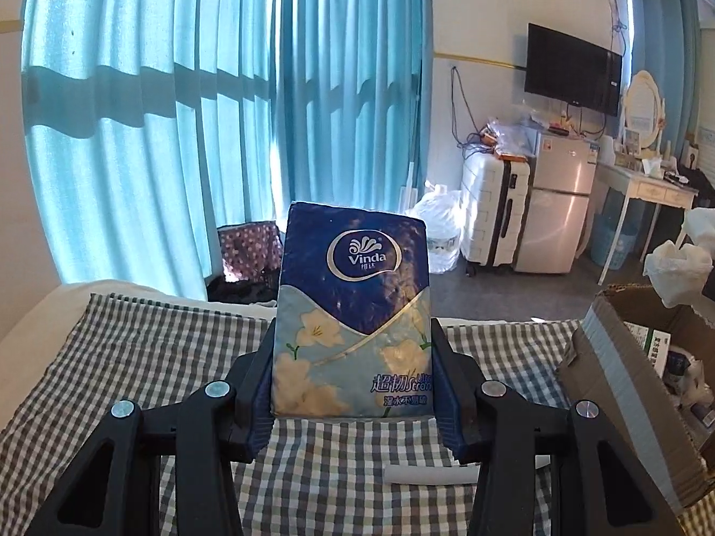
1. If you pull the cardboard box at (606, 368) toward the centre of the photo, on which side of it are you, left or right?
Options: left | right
left
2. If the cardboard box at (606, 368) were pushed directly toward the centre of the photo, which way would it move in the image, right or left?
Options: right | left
left
